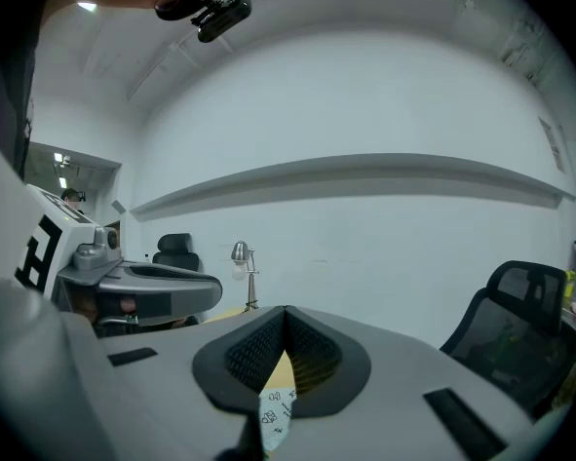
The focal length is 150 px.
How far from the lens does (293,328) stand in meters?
0.094

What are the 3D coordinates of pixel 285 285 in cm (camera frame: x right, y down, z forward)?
(-1.7, 32.5, 84.1)

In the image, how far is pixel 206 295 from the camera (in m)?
0.105

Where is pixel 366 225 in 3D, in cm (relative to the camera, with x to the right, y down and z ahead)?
(41.5, -2.7, 72.1)

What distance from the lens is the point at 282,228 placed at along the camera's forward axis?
2.819 ft

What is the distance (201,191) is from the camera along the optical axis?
1029 mm

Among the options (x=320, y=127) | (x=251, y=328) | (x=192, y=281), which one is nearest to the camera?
(x=251, y=328)

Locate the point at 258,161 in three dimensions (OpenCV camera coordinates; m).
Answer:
(-0.158, -0.377, 0.750)

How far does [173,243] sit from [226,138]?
915mm

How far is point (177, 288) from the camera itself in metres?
0.088

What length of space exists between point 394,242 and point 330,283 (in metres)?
0.404

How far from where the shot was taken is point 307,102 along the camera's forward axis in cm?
68.3

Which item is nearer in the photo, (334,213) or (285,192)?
(334,213)

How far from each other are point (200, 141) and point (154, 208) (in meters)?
1.052

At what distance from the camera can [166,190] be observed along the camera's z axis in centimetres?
102.1

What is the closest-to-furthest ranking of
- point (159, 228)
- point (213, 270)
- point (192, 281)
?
1. point (192, 281)
2. point (213, 270)
3. point (159, 228)

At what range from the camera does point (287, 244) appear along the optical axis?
33.36 inches

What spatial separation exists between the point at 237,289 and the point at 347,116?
1236mm

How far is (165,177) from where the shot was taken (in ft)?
3.415

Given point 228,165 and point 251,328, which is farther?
point 228,165

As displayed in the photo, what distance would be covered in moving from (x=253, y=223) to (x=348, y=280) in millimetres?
651

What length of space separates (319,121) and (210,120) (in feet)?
2.787

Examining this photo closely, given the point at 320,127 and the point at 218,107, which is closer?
the point at 320,127
